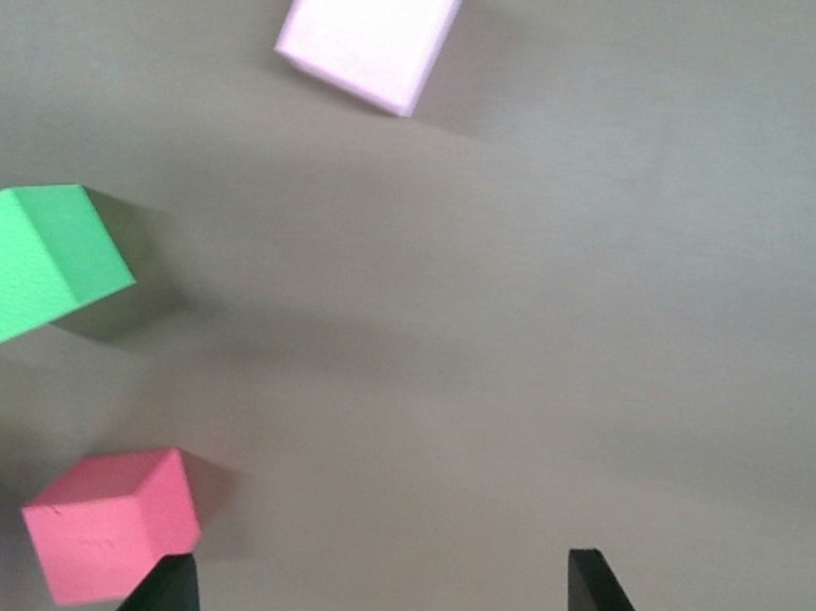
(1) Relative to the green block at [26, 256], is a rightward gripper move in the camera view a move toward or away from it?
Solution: away from
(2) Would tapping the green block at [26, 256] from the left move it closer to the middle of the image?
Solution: yes
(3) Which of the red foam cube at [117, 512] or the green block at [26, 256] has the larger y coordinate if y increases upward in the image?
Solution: the green block
